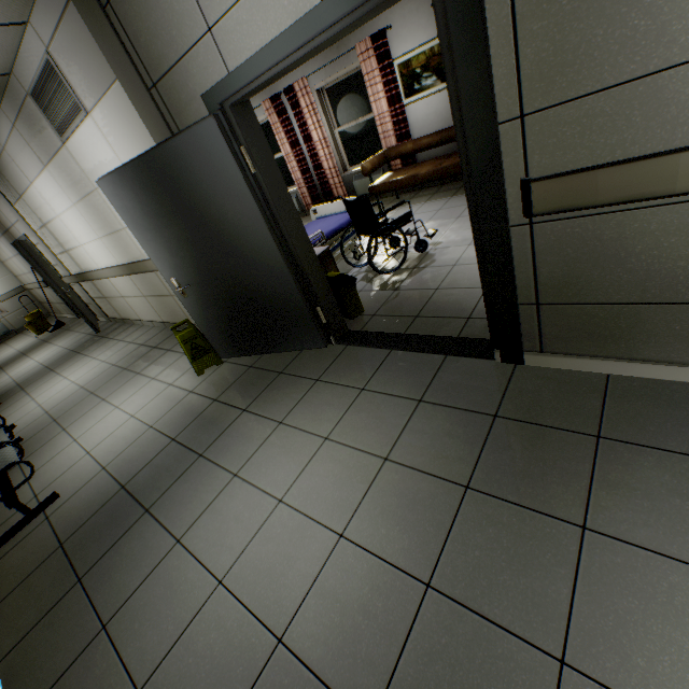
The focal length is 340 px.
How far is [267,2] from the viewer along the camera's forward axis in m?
1.79

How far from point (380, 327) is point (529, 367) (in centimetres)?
142

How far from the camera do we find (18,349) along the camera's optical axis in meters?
9.03

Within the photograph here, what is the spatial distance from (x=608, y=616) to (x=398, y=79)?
24.5 feet

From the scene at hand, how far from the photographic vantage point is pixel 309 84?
23.1ft

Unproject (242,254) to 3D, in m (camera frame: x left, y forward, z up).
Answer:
(0.88, 2.97, 0.78)

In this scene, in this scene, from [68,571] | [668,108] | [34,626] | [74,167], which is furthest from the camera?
[74,167]

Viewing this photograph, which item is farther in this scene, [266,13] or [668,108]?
[266,13]

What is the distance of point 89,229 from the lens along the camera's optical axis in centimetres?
508

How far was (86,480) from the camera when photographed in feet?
10.1

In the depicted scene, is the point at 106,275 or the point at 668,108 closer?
the point at 668,108

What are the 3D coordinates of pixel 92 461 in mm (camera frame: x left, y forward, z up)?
(2427, 3312, -1123)

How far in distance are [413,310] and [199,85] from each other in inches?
95.9

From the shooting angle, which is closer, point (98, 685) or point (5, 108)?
point (98, 685)

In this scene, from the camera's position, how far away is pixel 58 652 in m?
1.87

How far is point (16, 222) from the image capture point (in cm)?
697

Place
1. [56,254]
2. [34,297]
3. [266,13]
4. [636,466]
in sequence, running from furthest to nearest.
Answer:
[34,297] → [56,254] → [266,13] → [636,466]

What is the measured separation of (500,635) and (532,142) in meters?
2.03

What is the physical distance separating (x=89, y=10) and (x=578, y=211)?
3.49m

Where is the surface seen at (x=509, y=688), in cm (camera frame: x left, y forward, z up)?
(-56, 118, -117)

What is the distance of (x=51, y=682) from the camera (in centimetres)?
176

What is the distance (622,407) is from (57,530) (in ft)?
13.0

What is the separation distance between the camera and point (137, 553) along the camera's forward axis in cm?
222
